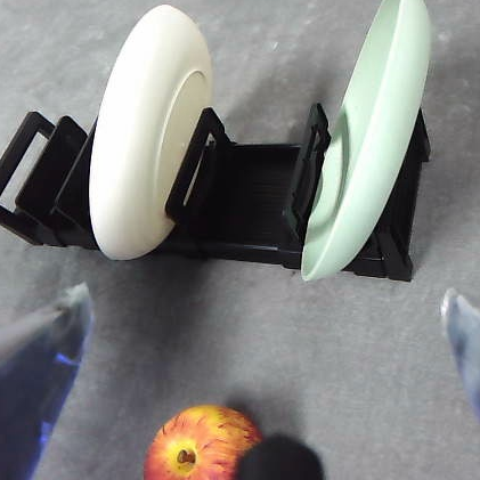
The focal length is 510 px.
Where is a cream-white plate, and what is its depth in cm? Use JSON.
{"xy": [149, 143], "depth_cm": 33.0}
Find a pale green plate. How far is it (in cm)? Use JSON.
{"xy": [376, 121], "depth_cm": 24.7}
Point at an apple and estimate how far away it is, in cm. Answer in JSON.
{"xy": [203, 441], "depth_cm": 30.2}
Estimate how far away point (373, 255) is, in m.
0.367
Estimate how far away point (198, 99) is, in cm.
41.5
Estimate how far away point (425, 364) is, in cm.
34.1
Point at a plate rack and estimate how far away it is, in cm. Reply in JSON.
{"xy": [241, 201], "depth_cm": 46.9}
